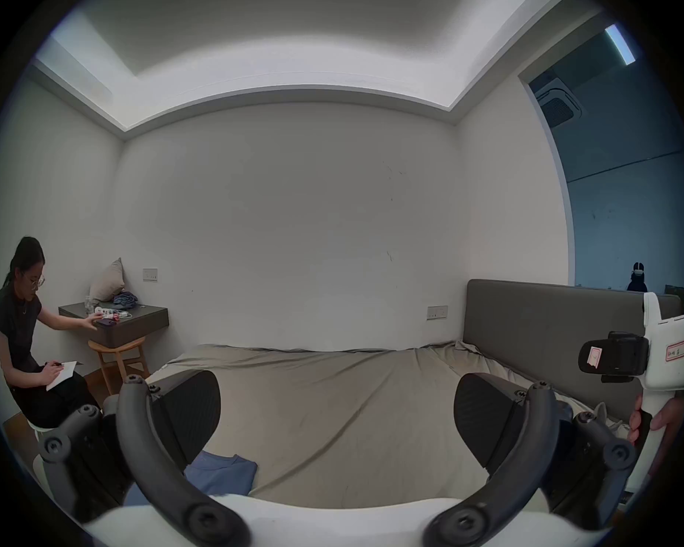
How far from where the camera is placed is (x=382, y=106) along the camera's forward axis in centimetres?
132.3

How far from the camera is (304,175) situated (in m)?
1.289

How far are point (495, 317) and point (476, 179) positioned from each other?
1.024 metres

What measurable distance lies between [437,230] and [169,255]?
1971 millimetres

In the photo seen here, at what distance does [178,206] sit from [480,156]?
2269 mm

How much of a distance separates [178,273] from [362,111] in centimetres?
184.3

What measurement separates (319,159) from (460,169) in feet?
3.749

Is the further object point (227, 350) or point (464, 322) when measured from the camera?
point (464, 322)

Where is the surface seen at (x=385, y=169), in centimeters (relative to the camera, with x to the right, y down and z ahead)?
(30.8, -73.7, 135.0)

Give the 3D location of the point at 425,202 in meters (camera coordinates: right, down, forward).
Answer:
(0.598, -0.509, 1.387)

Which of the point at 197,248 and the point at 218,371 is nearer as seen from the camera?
the point at 218,371

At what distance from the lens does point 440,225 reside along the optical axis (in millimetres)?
1403

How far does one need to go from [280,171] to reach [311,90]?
696 mm

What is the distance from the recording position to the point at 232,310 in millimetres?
1261

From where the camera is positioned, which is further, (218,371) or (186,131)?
(186,131)

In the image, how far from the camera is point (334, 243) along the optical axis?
132.5cm

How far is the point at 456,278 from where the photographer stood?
1428 millimetres

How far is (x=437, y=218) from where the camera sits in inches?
55.10

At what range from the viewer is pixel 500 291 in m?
1.058

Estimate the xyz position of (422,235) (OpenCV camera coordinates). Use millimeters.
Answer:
(566, -265, 1390)

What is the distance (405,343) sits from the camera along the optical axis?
1.399 m
